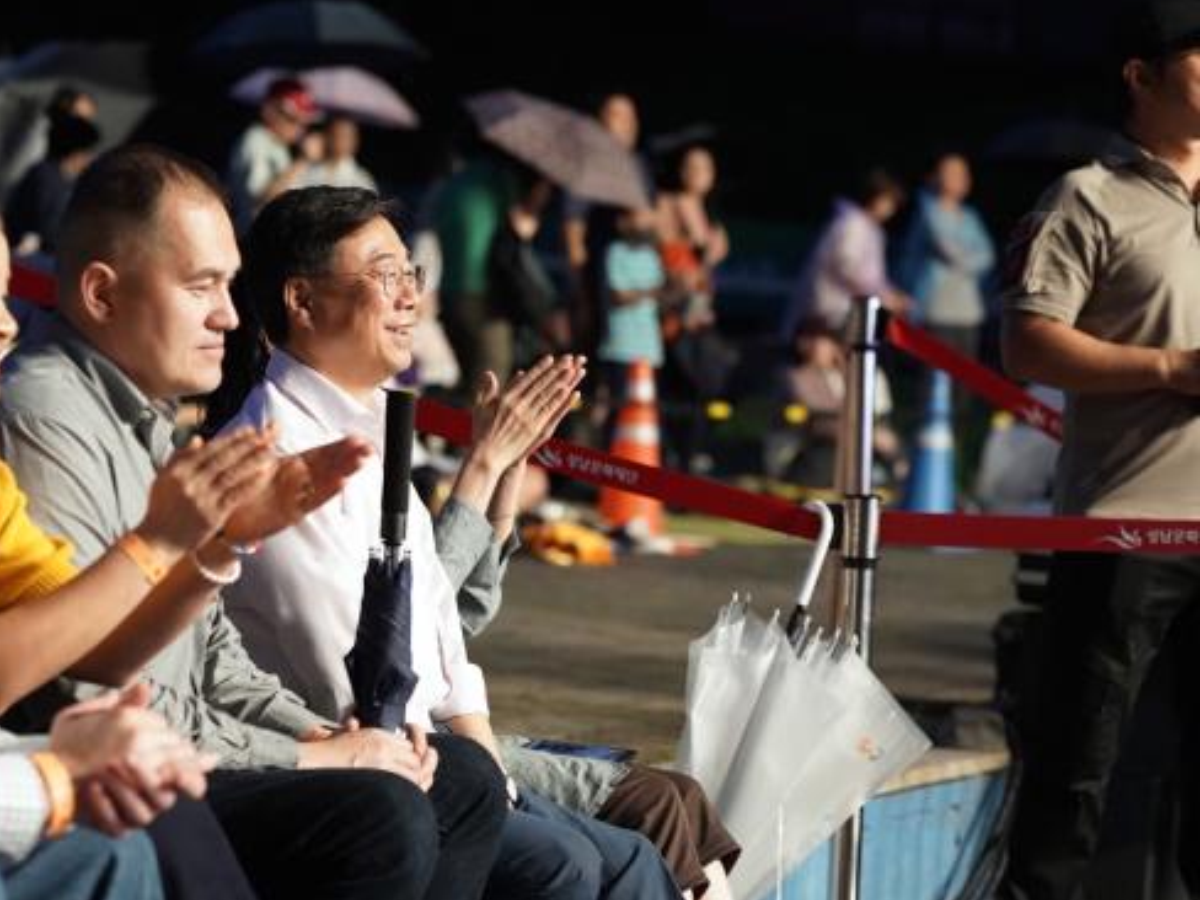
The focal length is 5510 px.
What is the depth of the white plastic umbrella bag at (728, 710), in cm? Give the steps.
Edge pixels: (748, 598), (681, 767)
True size ≈ 33.4 cm
Size in the image = sqrt((748 - 681)^2 + (767 - 598)^2) = 182 px
Distance = focal length * true size / size in the image = 5510 * 33.4 / 182 = 1011.2 cm
